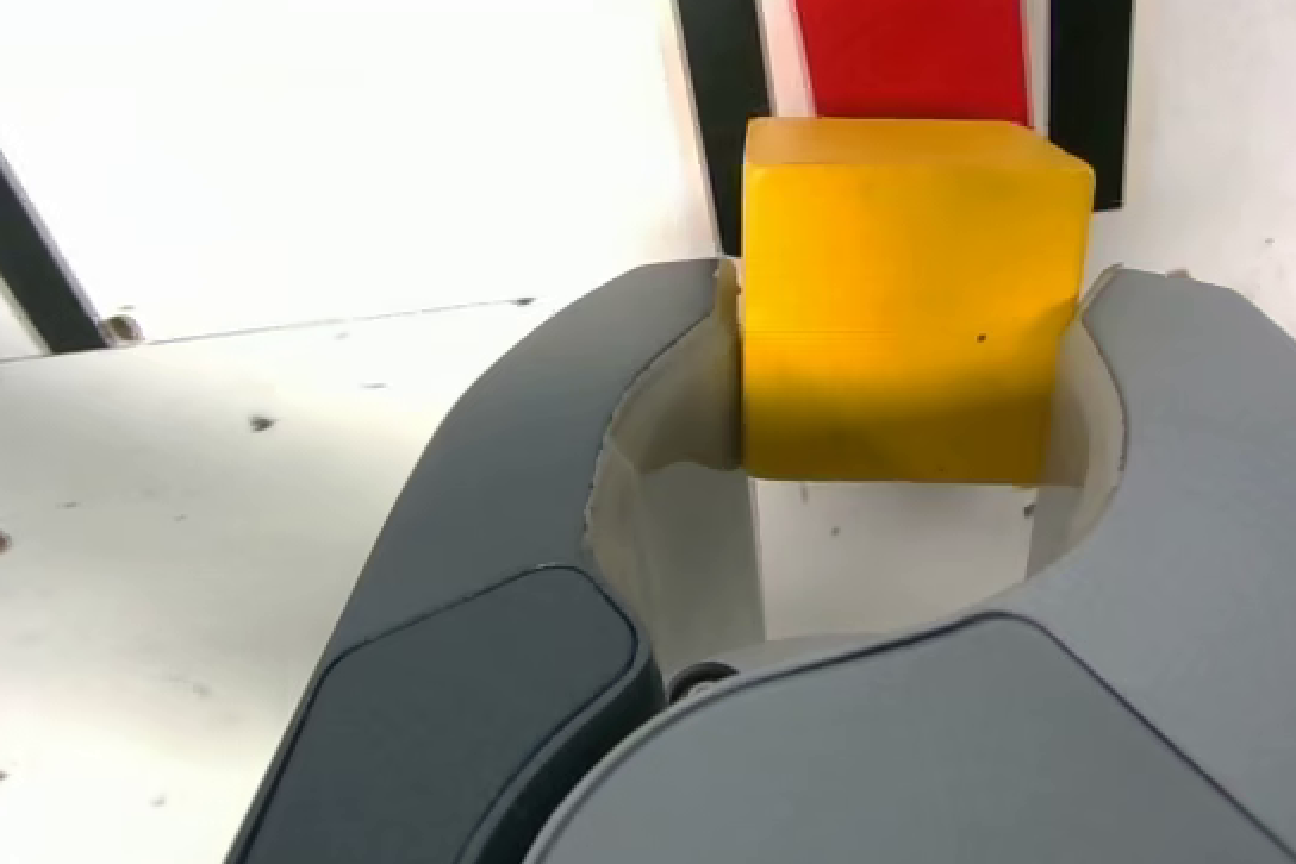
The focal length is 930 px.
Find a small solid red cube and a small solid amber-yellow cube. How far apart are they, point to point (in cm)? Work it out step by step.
Small solid red cube: at (906, 3), depth ≈ 16.0 cm
Small solid amber-yellow cube: at (913, 258), depth ≈ 10.8 cm
Difference across the image ≈ 5.0 cm
Depth difference = 16.0 − 10.8 = 5.2 cm
Distance = √(difference across the image² + depth difference²) = √(5.0² + 5.2²) = 7.2 cm
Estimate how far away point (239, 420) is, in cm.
26.3
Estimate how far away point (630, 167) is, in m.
0.221
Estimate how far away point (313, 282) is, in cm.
24.0
